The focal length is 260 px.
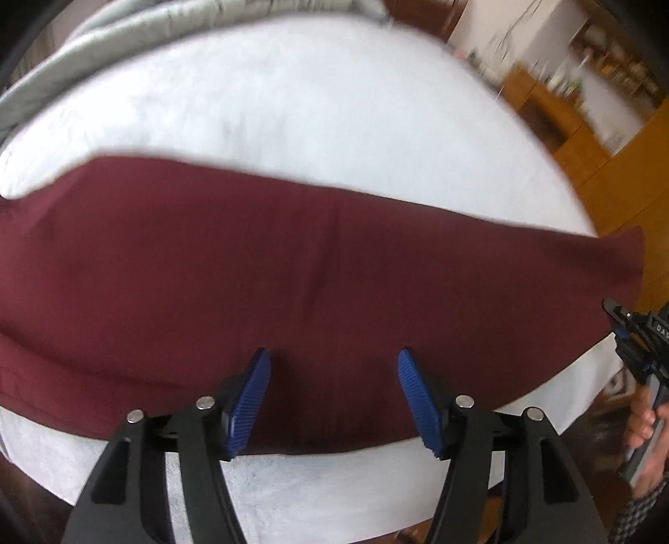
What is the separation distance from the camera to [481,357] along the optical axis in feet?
0.588

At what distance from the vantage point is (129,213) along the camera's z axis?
0.151m

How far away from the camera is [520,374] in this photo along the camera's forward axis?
18.5 centimetres

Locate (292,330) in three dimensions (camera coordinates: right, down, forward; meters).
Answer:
(-0.025, 0.026, 0.152)

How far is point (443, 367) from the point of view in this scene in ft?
0.553

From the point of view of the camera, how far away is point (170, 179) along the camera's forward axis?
17.2 centimetres

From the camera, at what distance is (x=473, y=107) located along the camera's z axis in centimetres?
47.1

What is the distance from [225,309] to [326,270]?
70 mm

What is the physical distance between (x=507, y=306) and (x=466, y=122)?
0.422m

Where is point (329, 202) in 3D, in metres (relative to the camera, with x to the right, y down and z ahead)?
(-0.003, -0.067, 0.196)

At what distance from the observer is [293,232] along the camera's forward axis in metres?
0.178

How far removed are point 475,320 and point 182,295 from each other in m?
0.216

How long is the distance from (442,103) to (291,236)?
49.6cm

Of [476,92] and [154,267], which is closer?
[154,267]

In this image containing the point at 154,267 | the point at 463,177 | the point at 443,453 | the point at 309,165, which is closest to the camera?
the point at 443,453

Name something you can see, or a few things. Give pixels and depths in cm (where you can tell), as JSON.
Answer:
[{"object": "grey duvet", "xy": [126, 79]}, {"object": "white bed", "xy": [314, 105], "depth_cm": 27.1}]

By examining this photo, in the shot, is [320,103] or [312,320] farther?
[320,103]

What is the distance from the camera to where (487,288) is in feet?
0.666
